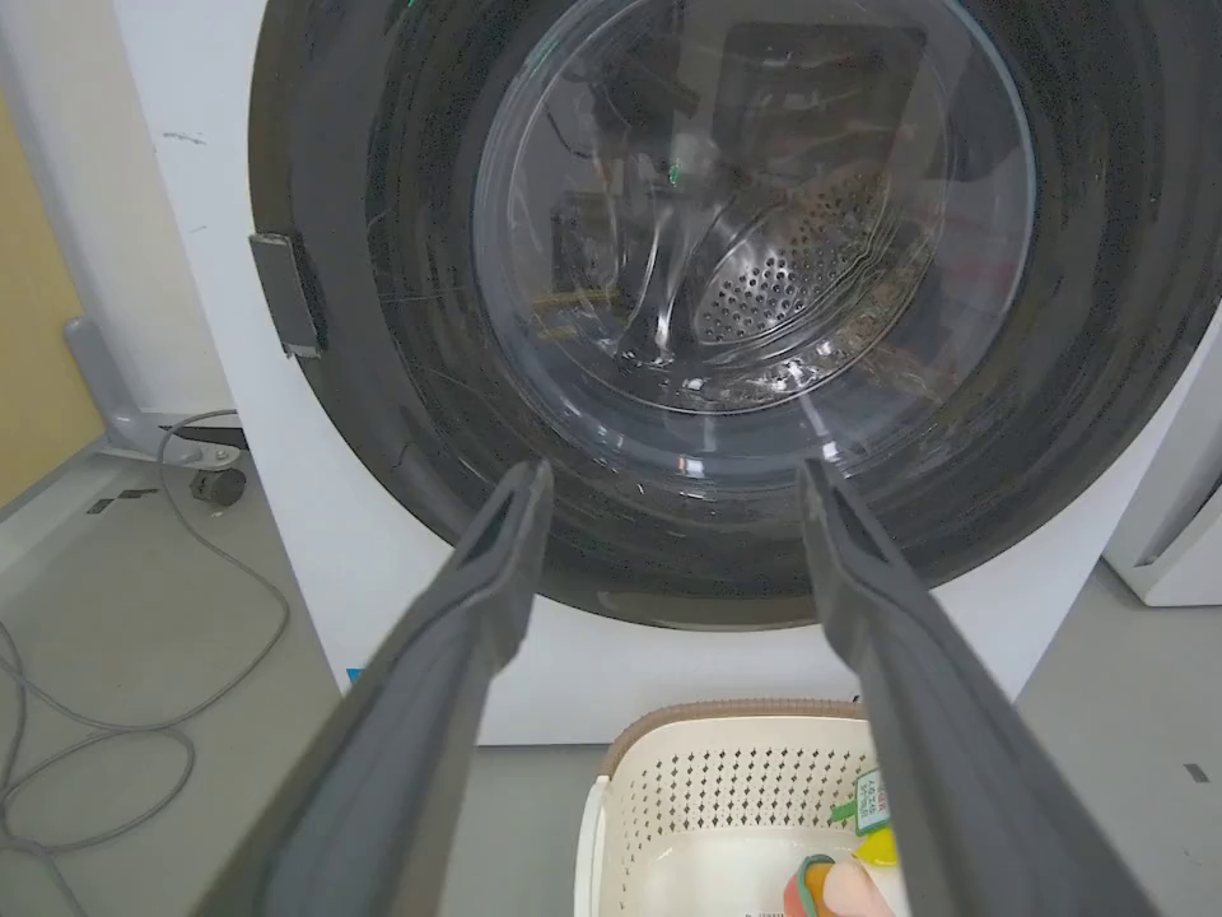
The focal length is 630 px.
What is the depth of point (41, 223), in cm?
75.1
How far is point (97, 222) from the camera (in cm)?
79.3
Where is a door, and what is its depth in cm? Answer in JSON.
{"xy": [388, 381], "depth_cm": 34.5}
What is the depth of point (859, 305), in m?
0.416
